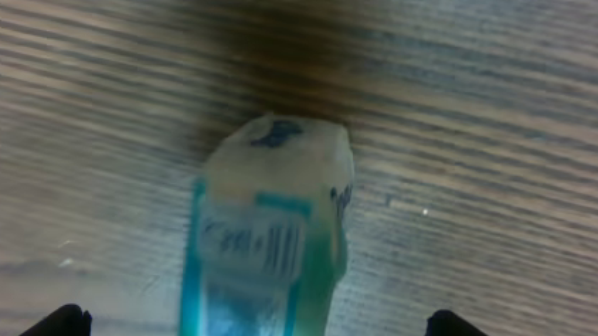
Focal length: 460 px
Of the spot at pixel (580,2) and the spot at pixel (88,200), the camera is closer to the spot at pixel (580,2).
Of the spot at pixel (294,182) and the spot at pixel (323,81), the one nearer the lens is the spot at pixel (294,182).
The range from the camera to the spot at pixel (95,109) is 12.6 cm.
